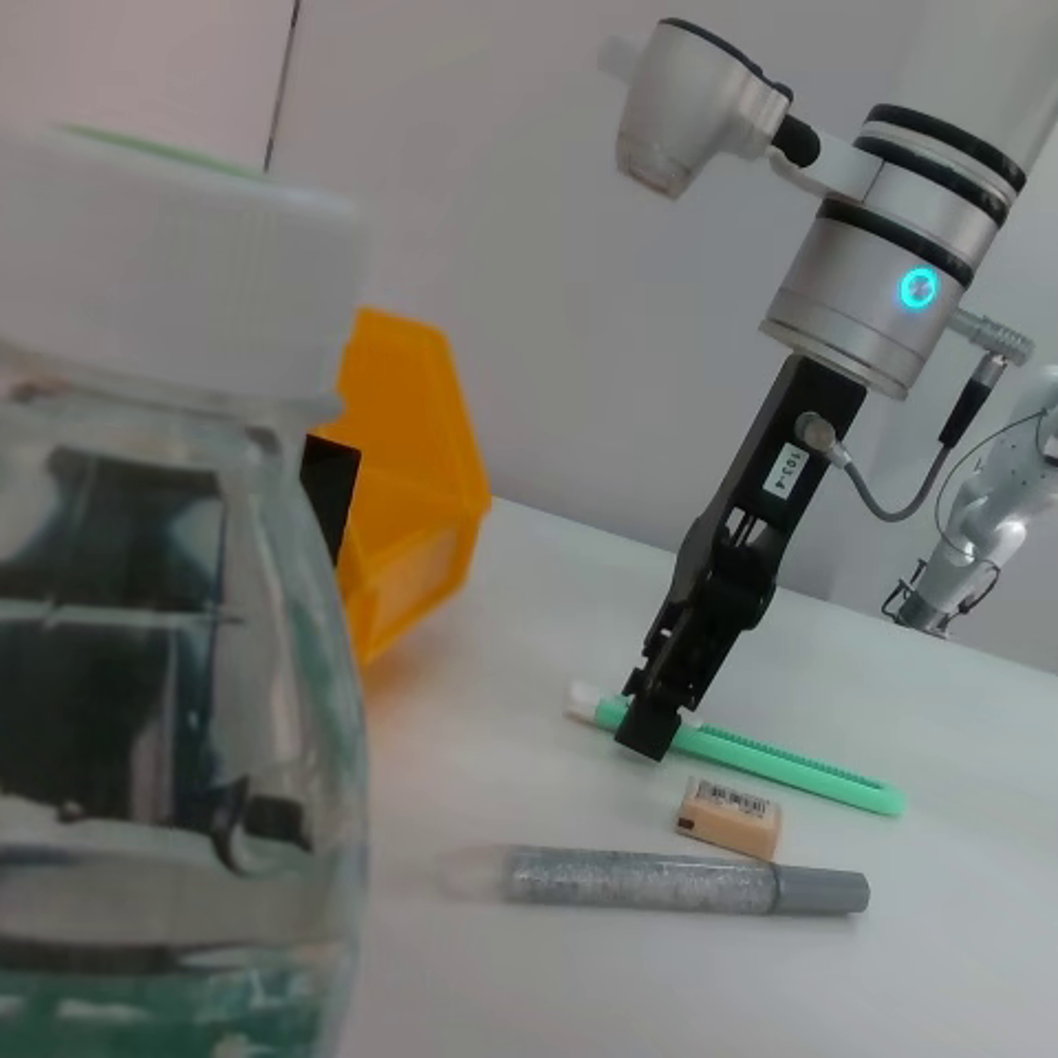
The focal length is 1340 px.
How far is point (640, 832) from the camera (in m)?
0.421
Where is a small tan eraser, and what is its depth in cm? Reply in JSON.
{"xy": [724, 816], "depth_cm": 42.3}
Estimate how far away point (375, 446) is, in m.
0.518
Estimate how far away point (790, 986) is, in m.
0.357
